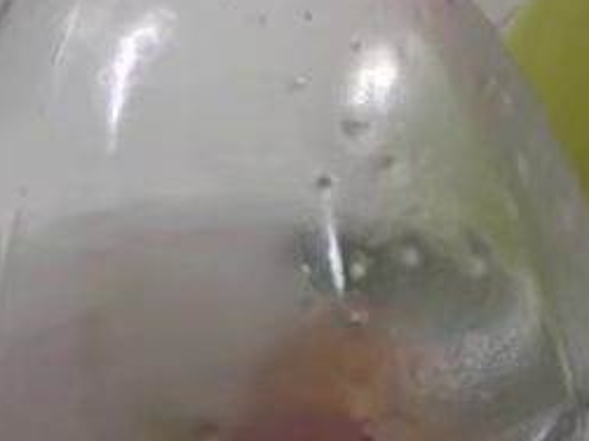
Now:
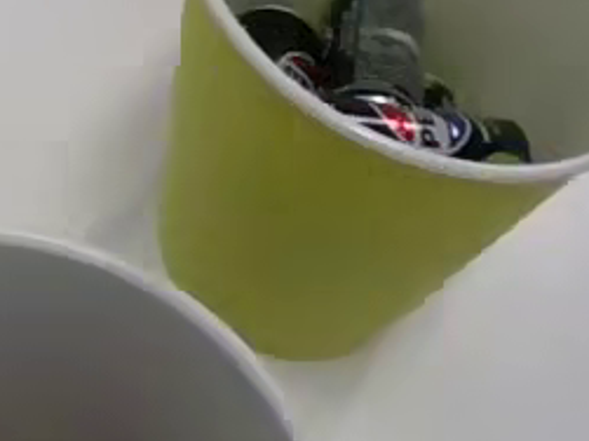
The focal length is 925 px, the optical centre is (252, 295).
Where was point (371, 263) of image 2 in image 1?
out of view
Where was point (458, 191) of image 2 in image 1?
out of view
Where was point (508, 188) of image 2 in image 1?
out of view
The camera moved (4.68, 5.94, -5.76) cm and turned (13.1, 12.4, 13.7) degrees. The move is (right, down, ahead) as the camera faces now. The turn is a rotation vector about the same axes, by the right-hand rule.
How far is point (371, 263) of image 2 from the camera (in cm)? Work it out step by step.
Match in image 1: out of view, so can't triangulate
Estimated depth ≈ 39.6 cm
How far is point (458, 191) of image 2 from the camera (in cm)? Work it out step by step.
Match in image 1: out of view, so can't triangulate
Estimated depth ≈ 33.0 cm
